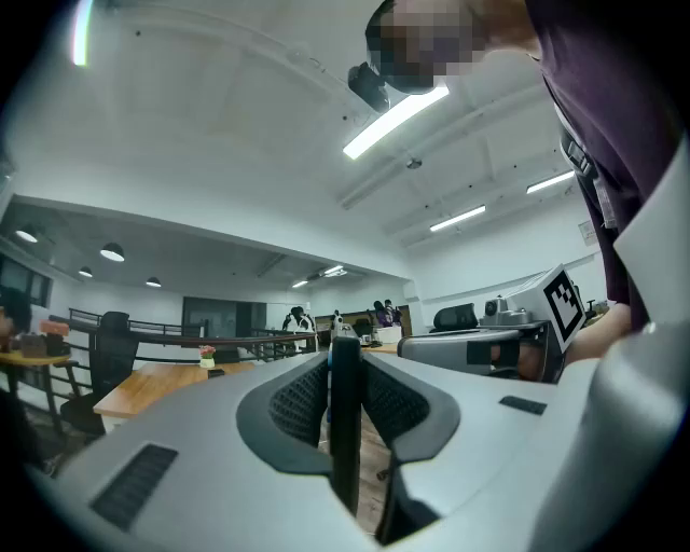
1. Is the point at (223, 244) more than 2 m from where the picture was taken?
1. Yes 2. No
1
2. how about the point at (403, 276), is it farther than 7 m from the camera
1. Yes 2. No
2
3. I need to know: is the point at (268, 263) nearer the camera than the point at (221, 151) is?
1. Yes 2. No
2
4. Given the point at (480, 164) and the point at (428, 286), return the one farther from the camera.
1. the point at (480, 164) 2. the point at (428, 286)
2
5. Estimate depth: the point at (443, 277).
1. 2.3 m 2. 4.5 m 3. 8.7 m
2
